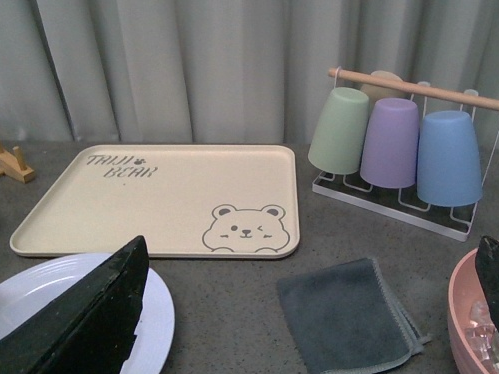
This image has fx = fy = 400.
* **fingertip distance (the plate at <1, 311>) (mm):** 441
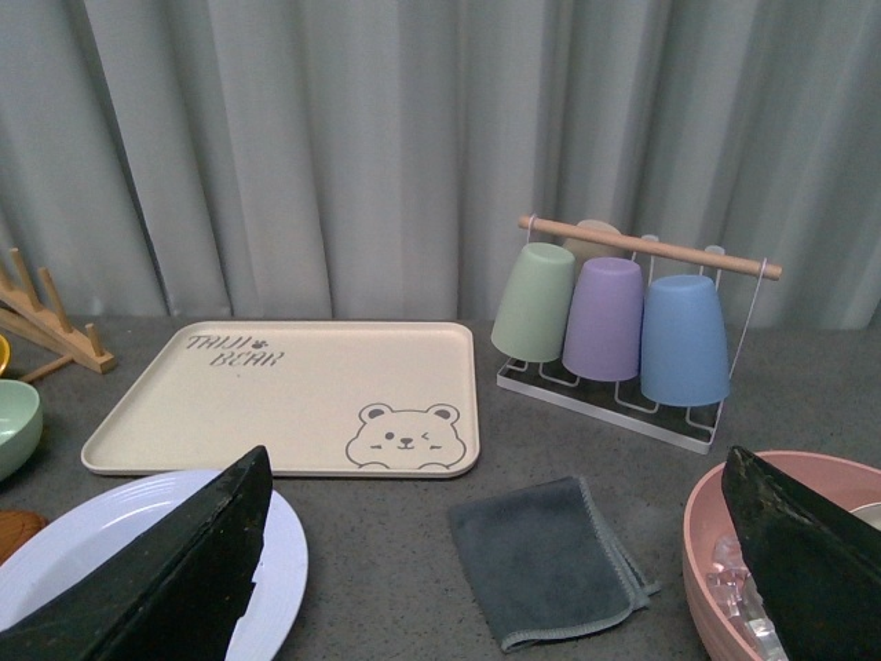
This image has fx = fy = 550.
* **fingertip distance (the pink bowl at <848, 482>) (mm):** 410
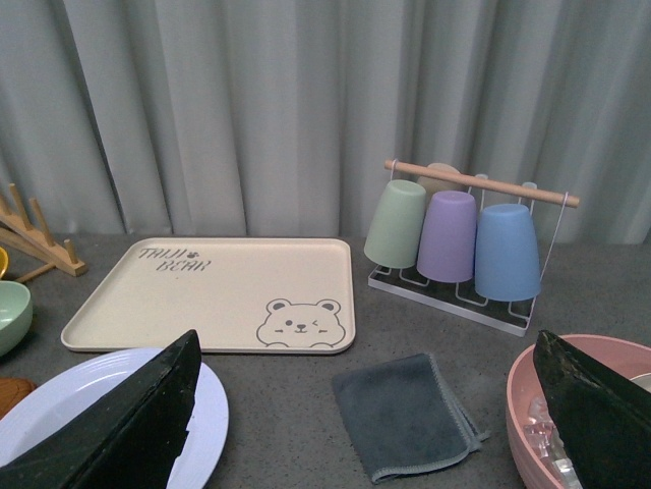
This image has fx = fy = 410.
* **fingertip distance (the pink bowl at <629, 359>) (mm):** 409
